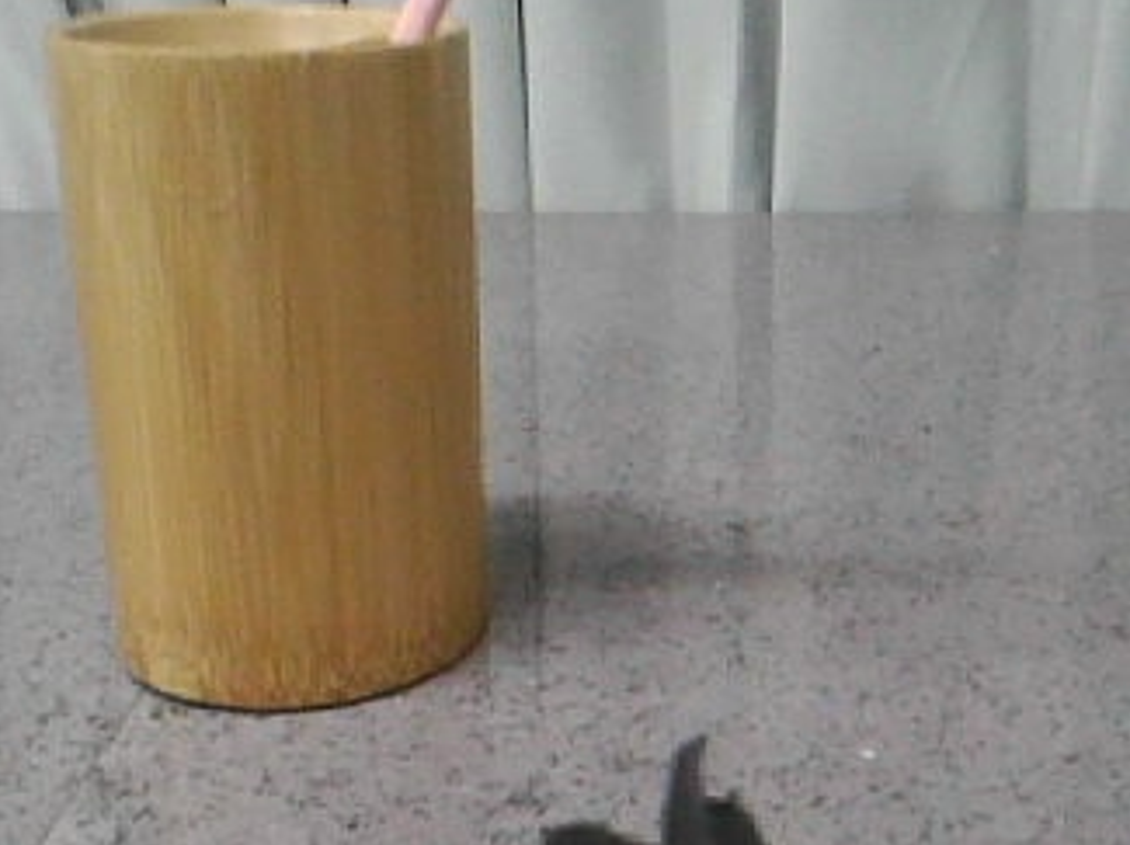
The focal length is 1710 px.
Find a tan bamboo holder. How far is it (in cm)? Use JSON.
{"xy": [265, 161], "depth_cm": 30.8}
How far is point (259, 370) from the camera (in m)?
0.321
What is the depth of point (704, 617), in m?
0.384
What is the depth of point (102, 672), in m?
0.365
